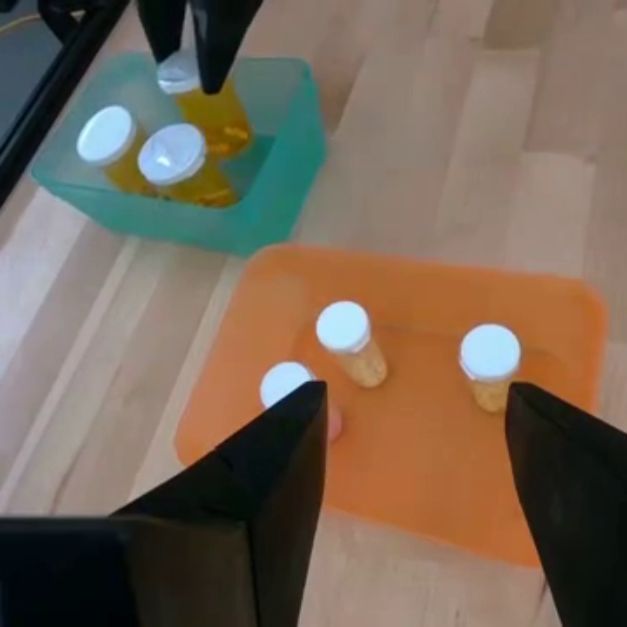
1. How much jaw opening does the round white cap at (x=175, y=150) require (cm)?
4.5 cm
